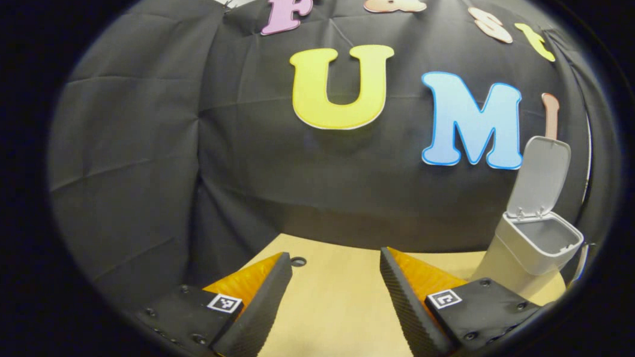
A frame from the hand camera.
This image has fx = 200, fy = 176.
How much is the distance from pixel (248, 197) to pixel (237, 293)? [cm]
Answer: ~69.5 cm
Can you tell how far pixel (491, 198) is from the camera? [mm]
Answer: Approximately 371 mm.
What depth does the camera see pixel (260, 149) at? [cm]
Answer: About 66.7 cm from the camera.
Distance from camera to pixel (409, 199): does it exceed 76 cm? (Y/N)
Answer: N
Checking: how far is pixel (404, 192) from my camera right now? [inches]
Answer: Roughly 21.1 in from the viewpoint.
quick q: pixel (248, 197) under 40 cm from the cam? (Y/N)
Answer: N
